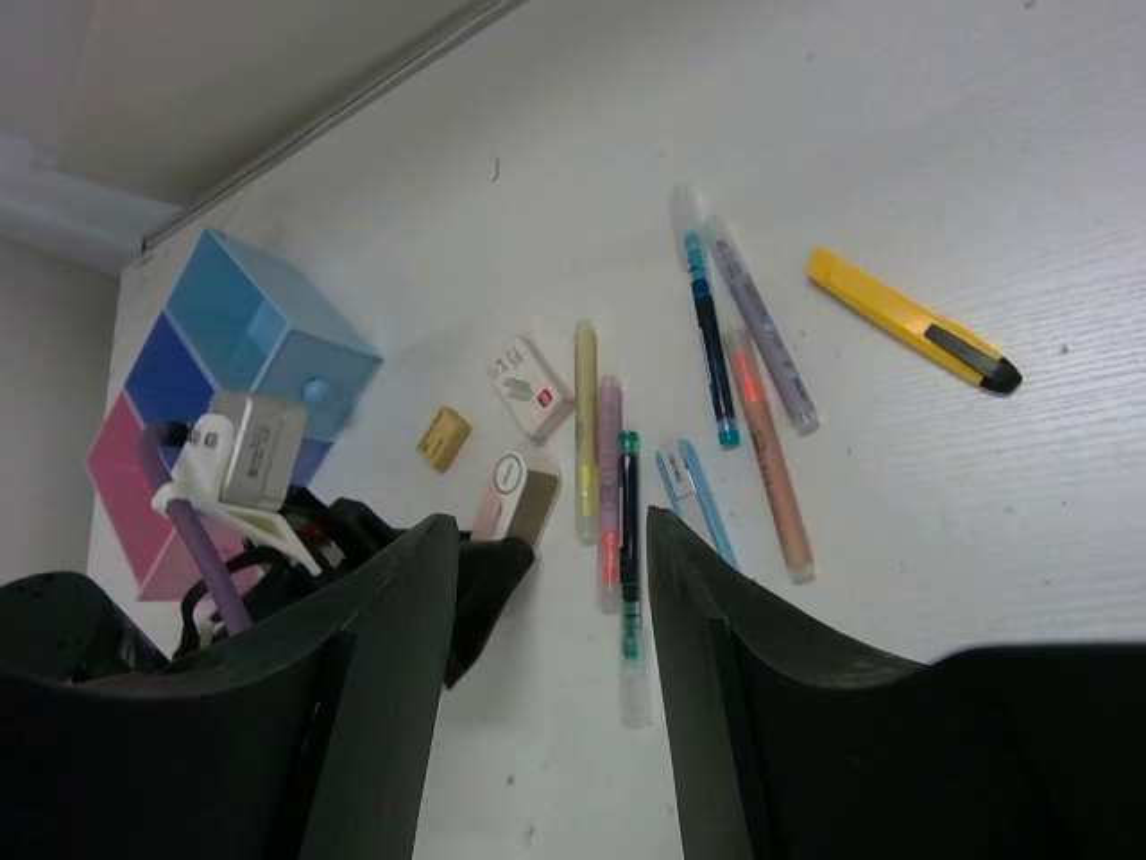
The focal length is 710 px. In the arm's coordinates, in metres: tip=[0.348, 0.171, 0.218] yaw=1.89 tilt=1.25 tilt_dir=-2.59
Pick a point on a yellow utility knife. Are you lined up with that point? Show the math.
Yellow utility knife: at (908, 318)
Going straight down, the gripper lands at: (823, 588)
Gap right in the picture ≈ 0.051 m
Gap up in the picture ≈ 0.106 m
Picture right, in the arm's axes = (cos(yaw), sin(yaw)) = (cos(1.89), sin(1.89)) = (-0.314, 0.949)
Picture up, in the arm's axes = (-sin(yaw), cos(yaw)) = (-0.949, -0.314)
Move = gap right × picture right + gap up × picture up = 0.051 × (-0.314, 0.949) + 0.106 × (-0.949, -0.314) = (-0.117, 0.015) m
Target = tip + move = (0.348, 0.171) + (-0.117, 0.015) = (0.231, 0.186) m
Distance to move = √((-0.117)² + 0.015²) = 0.118 m
Lined up (within 0.02 m)? 0.118 ≥ 0.02, so no
